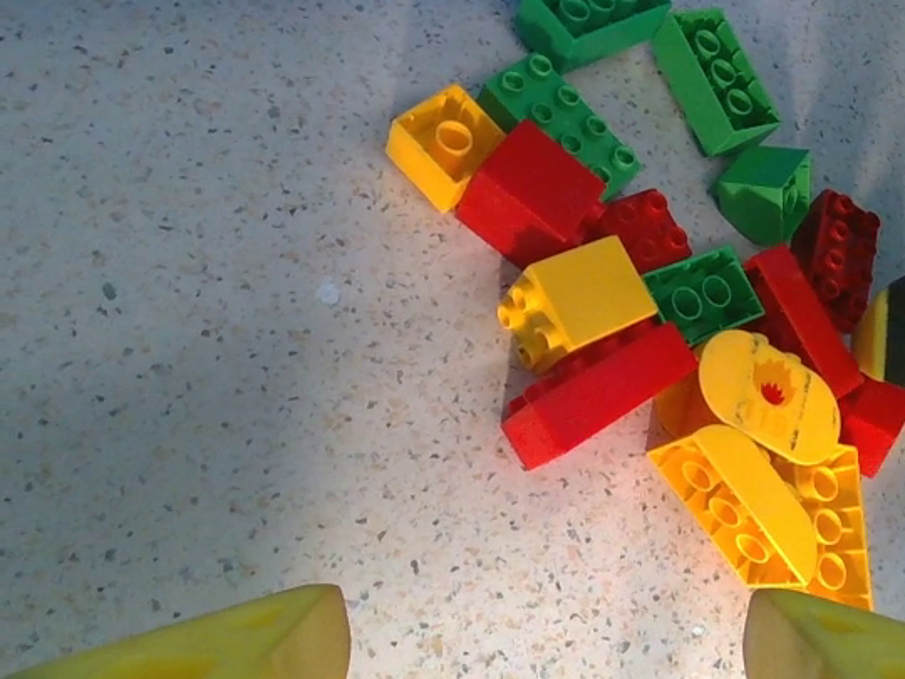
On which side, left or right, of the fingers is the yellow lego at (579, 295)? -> right
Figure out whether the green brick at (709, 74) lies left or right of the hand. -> right
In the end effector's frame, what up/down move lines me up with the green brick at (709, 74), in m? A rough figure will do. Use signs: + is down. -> -0.06
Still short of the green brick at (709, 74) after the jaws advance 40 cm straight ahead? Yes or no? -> No
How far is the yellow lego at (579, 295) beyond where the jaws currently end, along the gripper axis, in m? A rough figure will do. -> 0.14
